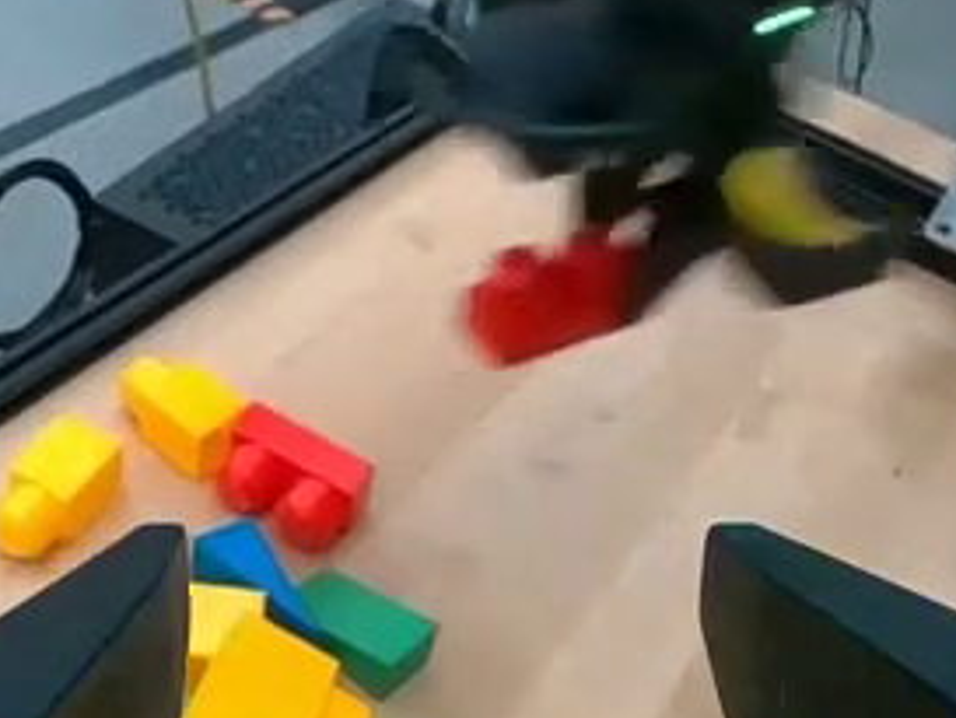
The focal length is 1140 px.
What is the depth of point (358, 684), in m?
0.442
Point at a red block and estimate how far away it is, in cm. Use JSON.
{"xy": [295, 478], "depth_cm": 48.8}
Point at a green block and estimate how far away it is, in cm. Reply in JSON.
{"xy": [379, 635], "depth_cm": 44.0}
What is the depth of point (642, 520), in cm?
52.4
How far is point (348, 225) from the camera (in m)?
0.653
